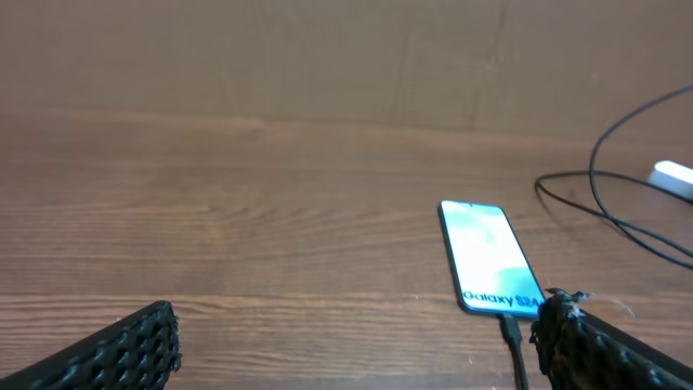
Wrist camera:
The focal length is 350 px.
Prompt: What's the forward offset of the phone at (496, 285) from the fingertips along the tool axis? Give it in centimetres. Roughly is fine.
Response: about 17 centimetres

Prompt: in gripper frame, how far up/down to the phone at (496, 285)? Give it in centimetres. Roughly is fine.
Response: down: 14 centimetres

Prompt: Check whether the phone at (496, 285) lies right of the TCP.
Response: yes

